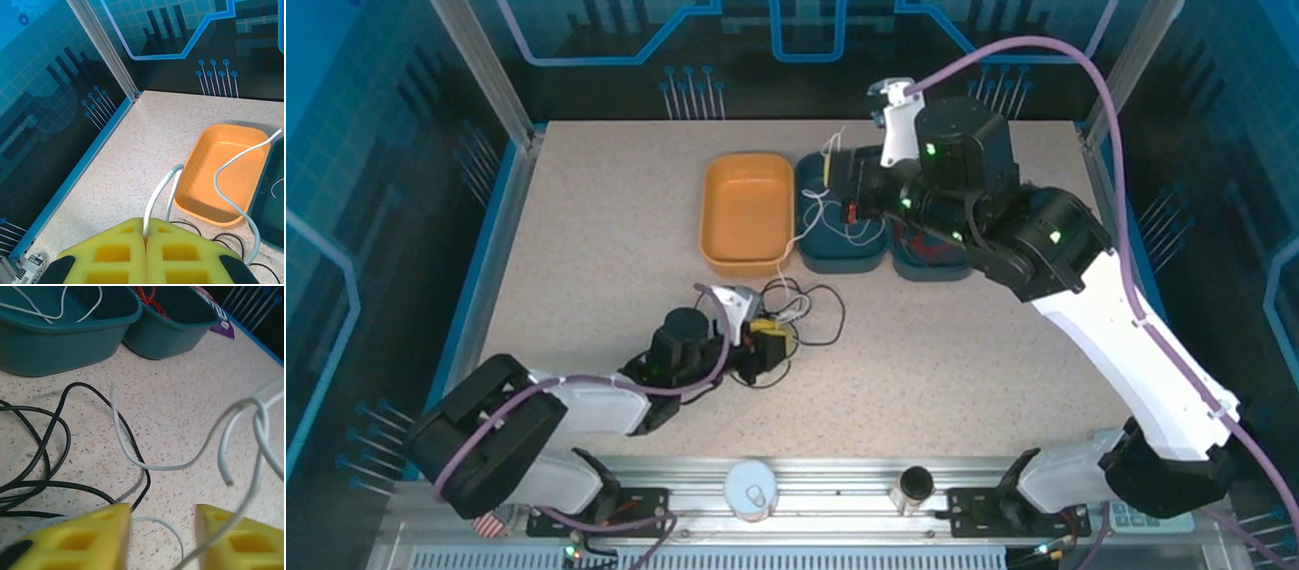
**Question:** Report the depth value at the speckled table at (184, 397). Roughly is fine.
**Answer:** 31 cm

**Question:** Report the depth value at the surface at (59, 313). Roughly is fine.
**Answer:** 30 cm

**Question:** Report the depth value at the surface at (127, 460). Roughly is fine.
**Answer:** 22 cm

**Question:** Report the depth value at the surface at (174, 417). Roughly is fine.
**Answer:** 28 cm

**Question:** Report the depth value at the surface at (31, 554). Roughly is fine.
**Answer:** 6 cm

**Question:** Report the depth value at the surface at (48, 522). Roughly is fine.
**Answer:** 16 cm

